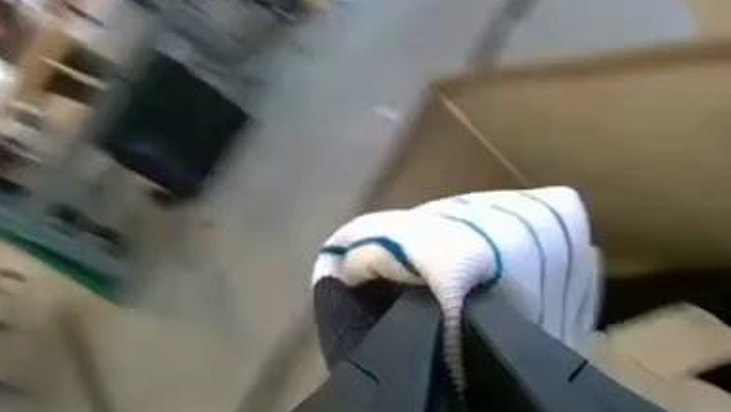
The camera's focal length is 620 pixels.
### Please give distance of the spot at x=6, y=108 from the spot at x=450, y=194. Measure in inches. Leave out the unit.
111.7

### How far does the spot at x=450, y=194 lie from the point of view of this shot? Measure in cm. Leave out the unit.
31.5

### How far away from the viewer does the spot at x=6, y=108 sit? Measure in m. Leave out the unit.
2.650

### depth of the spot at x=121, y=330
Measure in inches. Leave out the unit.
107.4

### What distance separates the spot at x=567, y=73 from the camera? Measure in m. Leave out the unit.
0.249

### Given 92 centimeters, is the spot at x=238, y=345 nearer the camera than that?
Nope.

